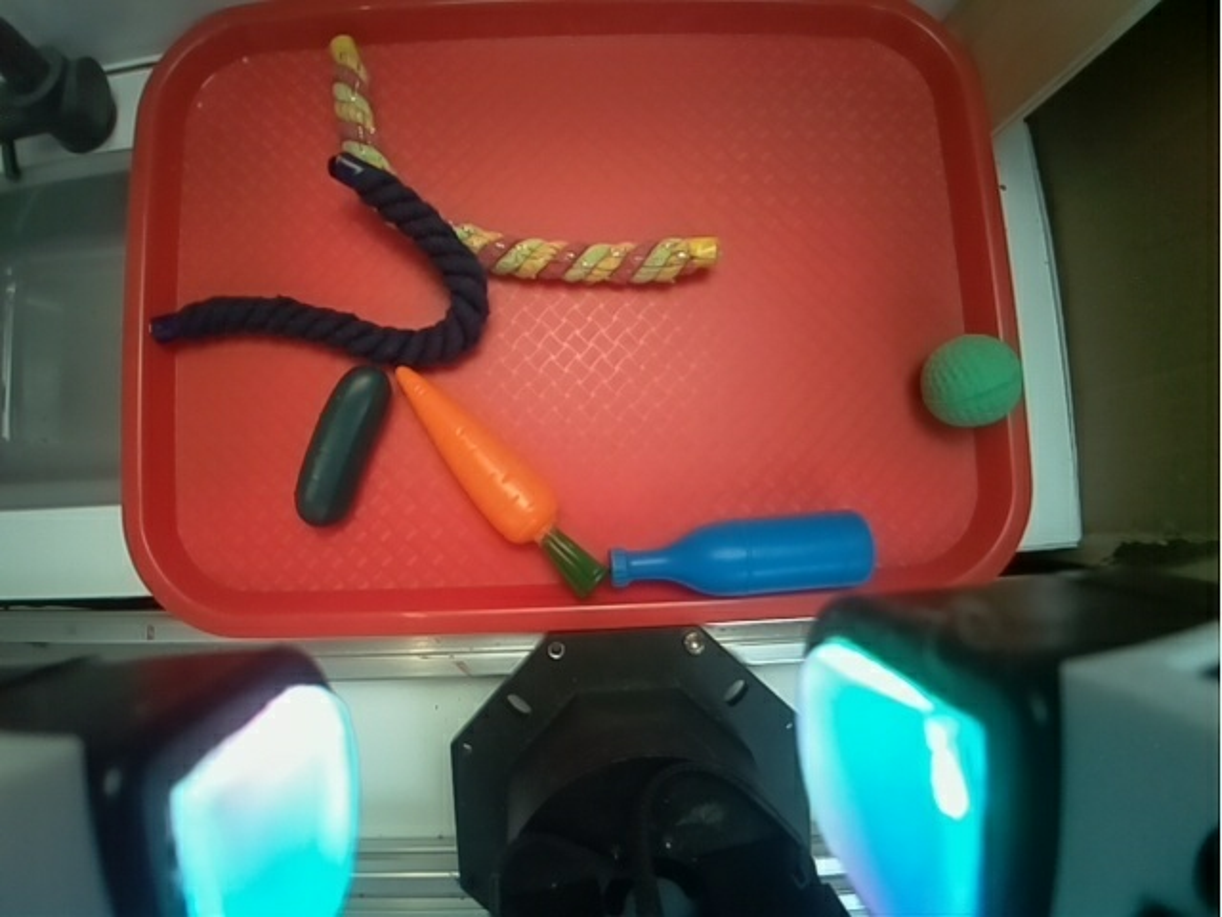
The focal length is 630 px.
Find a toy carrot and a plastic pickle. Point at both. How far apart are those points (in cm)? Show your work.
Toy carrot: pixel (480, 461), depth ≈ 26.1 cm
Plastic pickle: pixel (340, 446), depth ≈ 26.0 cm
Difference across the image ≈ 5.9 cm
Depth difference = 26.1 − 26.0 = 0.1 cm
Straight-line distance = √(difference across the image² + depth difference²) = √(5.9² + 0.1²) = 5.9 cm
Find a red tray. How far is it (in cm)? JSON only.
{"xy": [802, 115], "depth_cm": 29.6}
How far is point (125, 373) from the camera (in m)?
0.267
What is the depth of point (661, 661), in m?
0.259
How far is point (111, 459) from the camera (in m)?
0.282
